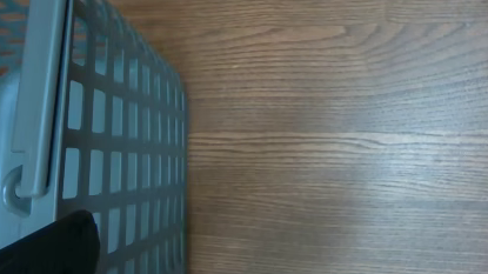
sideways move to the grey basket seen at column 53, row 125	0.103m left
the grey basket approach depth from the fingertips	0.069m
